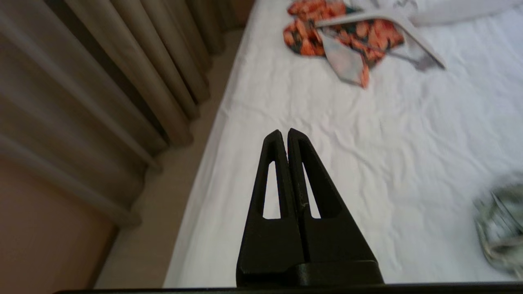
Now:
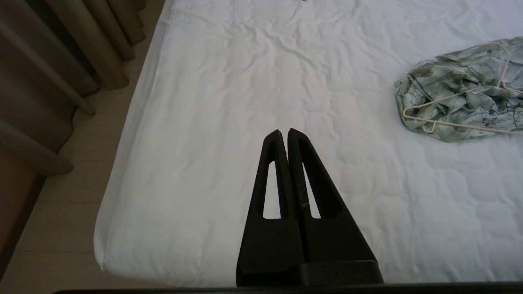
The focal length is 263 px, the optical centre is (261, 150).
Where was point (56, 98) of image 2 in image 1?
[133, 159]
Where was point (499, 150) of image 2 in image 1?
out of view
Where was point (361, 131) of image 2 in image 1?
[430, 262]
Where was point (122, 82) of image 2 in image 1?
[187, 141]
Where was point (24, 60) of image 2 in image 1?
[111, 132]
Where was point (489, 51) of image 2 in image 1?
out of view
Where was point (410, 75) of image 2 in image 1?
[495, 196]
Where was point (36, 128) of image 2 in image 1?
[115, 186]
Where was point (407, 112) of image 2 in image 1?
[493, 249]
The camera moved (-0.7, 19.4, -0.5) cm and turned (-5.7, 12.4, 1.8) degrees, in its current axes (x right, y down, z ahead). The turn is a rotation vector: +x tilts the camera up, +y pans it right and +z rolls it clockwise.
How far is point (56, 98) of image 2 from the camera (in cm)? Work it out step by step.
Match in image 1: (133, 159)
Lens distortion: small
Corrected for the turn = (133, 159) rotated by (5.7, -12.4, -1.8) degrees = (53, 138)
Parallax in y = 138 - 98 = 40 px
Pixels from centre = 138 - 150 = -12 px
Depth = (focal length · move down - pixels from centre · move ahead) / parallax = (263 · 19.4 - (-12) · (-0.5)) / 40 = (5102.2 - 6) / 40 = 5096.2 / 40 = 127.4 cm
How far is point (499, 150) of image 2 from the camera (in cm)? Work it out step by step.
Match in image 1: out of view, so can't triangulate
Depth ≈ 53.8 cm
